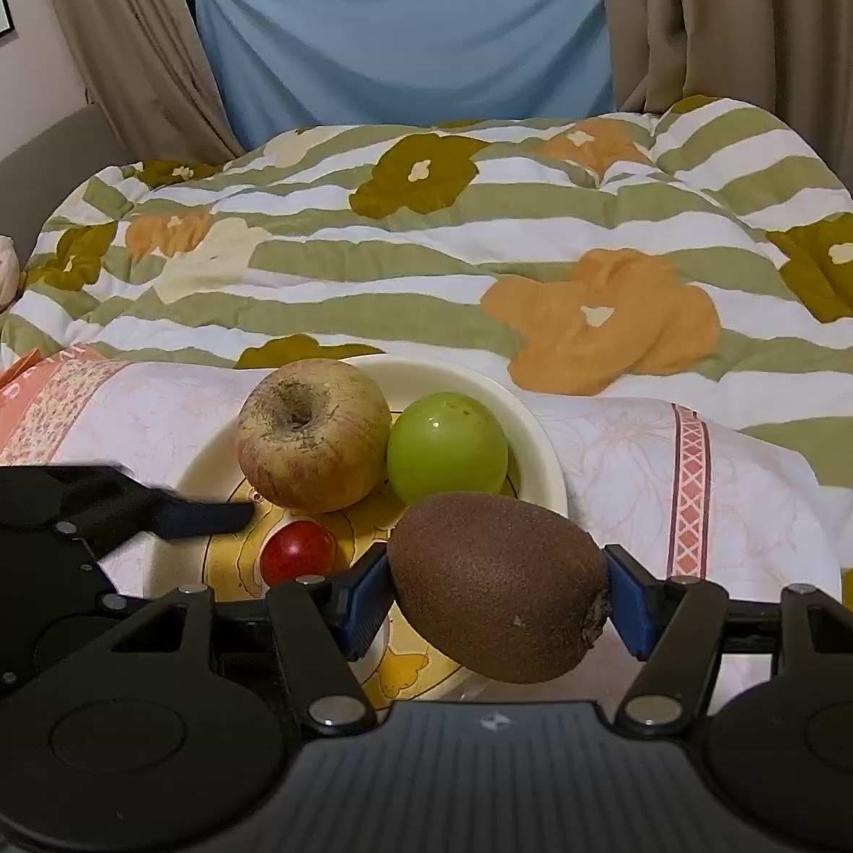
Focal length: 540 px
Would it be false to say the cherry tomato seen at 303,548 is to the left of the kiwi seen at 503,583 from the camera's view?
Answer: no
If the photo were rotated 90 degrees clockwise, would the kiwi seen at 503,583 appear below or above the cherry tomato seen at 303,548?
Answer: below
